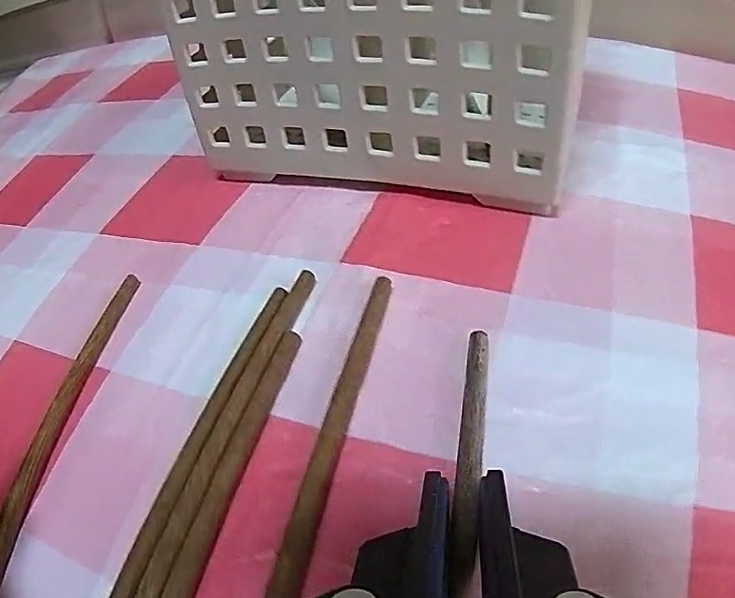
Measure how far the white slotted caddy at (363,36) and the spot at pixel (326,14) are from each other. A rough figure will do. approximately 14 millimetres
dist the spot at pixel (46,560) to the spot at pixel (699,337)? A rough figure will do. approximately 194 millimetres
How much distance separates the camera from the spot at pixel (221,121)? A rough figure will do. approximately 214 millimetres
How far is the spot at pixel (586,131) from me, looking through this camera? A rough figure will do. approximately 232 millimetres
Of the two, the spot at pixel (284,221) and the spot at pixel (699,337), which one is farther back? the spot at pixel (284,221)
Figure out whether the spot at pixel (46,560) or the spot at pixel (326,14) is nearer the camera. the spot at pixel (46,560)
